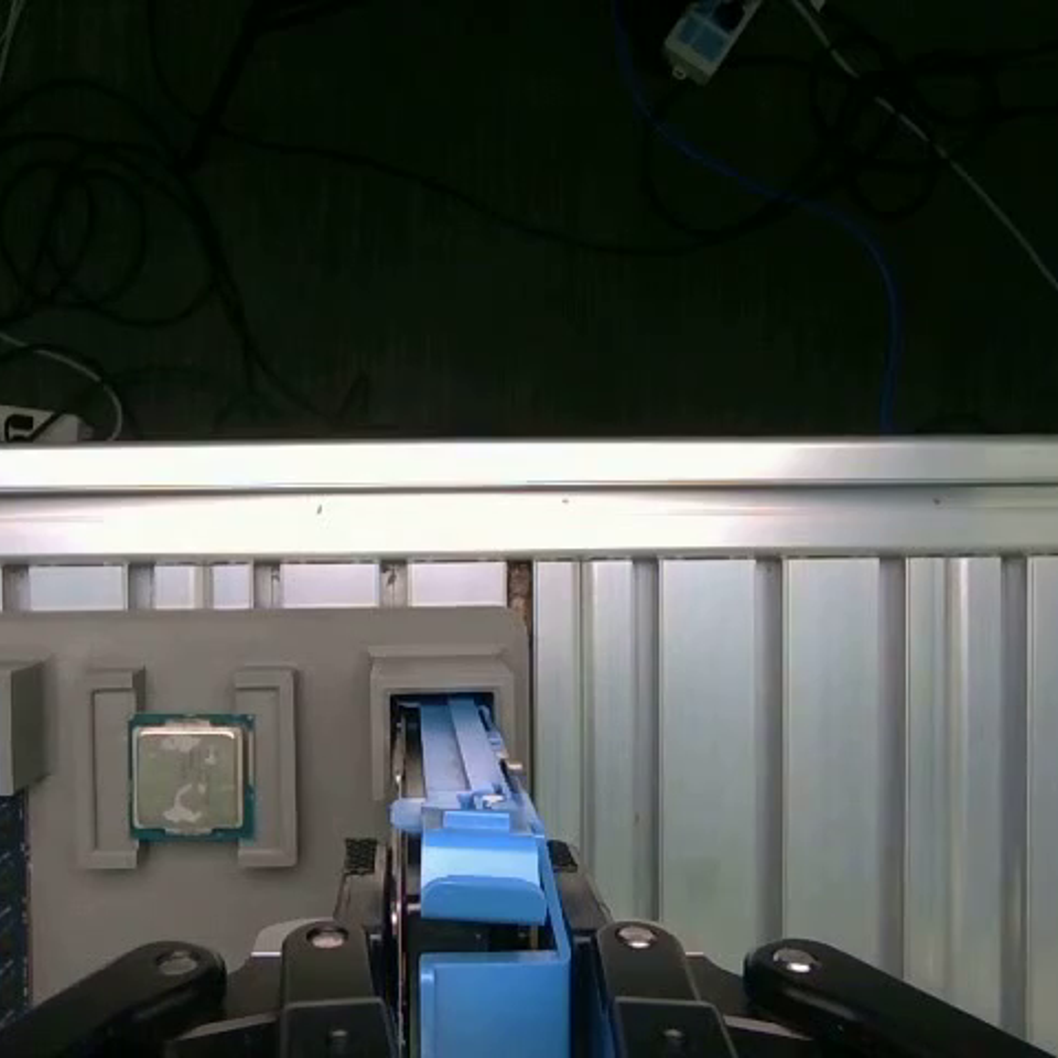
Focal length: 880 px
How wide do my fingers need to spread to hold the processor chip?
3.6 centimeters
distance from camera to the processor chip?
25.3 centimeters
Can you tell how far the gray tray is from the camera?
26.6 centimeters
depth of the disk
12.6 centimeters
